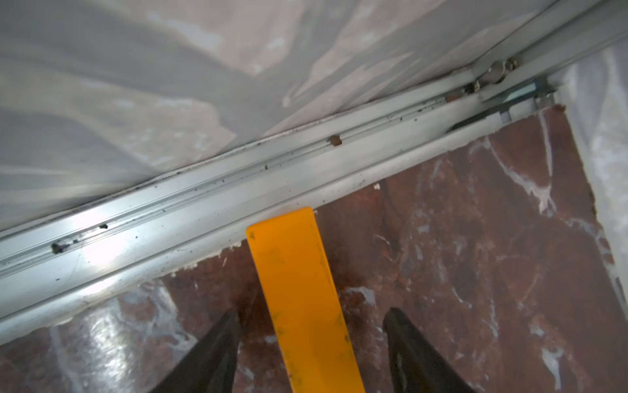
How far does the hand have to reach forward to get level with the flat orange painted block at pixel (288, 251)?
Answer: approximately 0.3 inches
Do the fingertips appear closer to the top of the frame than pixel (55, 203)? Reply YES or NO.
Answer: NO
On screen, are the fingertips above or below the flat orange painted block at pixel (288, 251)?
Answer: below
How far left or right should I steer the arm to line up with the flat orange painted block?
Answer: left: 0.4 inches
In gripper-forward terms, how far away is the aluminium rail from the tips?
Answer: approximately 2.4 inches
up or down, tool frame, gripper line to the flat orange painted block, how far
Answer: up: 1.1 inches
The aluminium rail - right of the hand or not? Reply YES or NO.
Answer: NO
